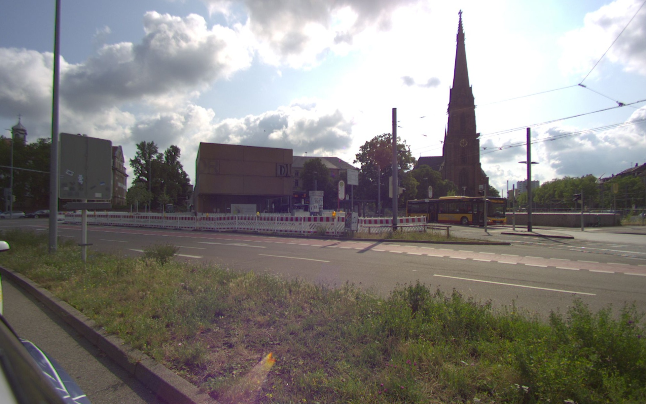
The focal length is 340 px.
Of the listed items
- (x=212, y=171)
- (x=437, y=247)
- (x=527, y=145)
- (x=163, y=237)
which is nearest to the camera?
(x=437, y=247)

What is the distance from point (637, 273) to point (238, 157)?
2962cm

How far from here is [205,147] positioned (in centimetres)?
3153

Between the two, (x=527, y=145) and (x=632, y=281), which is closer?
(x=632, y=281)

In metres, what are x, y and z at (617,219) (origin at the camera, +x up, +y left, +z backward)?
(-1.90, -31.56, -35.36)

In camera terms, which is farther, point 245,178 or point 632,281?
point 245,178

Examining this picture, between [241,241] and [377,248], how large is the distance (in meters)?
7.10

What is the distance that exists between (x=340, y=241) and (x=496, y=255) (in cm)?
662

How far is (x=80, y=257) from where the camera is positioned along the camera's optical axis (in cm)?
1006

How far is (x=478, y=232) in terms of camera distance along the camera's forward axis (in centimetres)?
2518

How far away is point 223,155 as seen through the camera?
32157 millimetres

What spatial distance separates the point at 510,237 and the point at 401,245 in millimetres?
10409

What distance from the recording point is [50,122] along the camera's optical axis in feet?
32.5

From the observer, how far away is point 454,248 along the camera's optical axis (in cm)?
1316

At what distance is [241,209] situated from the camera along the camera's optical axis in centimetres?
3337

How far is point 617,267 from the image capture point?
29.4 feet

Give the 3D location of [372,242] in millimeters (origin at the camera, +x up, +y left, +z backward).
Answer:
(-1851, -2519, -15357)

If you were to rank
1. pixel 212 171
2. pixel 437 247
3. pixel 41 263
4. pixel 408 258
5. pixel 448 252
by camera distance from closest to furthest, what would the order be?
pixel 41 263, pixel 408 258, pixel 448 252, pixel 437 247, pixel 212 171

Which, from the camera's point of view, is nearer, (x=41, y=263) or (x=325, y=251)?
(x=41, y=263)

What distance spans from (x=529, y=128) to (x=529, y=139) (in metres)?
0.76

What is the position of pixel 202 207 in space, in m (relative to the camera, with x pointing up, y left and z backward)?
(-0.71, 11.94, -34.60)

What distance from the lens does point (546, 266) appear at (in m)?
9.10

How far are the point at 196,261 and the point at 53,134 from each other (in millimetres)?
5573
